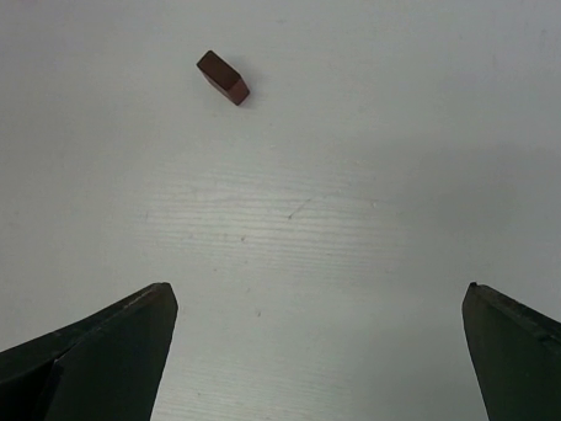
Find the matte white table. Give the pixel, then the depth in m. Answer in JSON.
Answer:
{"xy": [418, 180], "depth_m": 0.320}

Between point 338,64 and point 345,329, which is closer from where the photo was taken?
point 345,329

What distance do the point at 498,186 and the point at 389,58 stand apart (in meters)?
0.12

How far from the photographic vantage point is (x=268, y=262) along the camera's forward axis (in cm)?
32.8

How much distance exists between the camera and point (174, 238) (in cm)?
34.1

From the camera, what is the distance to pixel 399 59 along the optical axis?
33.4 centimetres

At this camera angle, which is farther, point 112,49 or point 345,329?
point 112,49

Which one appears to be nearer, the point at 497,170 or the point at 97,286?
the point at 497,170

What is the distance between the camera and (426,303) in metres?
0.31

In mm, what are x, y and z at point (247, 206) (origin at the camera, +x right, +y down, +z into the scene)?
(-22, -3, 336)

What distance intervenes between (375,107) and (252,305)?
15.9 centimetres

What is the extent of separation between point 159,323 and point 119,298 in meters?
0.22

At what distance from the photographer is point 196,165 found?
346 millimetres

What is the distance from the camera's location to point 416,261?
0.31 m

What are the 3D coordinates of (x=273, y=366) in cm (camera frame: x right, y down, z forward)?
(-0.4, 10.3, 31.8)

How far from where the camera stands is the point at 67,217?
0.36 meters

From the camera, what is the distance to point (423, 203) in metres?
0.32

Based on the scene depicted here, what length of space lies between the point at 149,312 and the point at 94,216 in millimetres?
242
